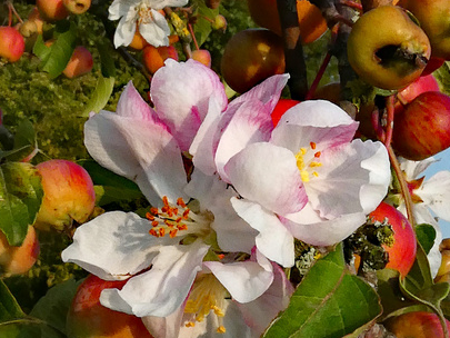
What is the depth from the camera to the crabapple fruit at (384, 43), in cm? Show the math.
Edge pixels: (389, 5), (389, 90)
Real size across the line of sight ~ 2.4 cm
Size in the image = 90 - 5 = 85 px
Focal length ~ 880 px
Depth = focal length * real size / size in the image = 880 * 2.4 / 85 = 24.8 cm
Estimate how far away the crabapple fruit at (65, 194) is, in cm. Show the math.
Edge pixels: (60, 159), (60, 229)
Real size across the line of sight ~ 2.9 cm
Size in the image = 229 - 159 = 70 px
Depth = focal length * real size / size in the image = 880 * 2.9 / 70 = 36.5 cm
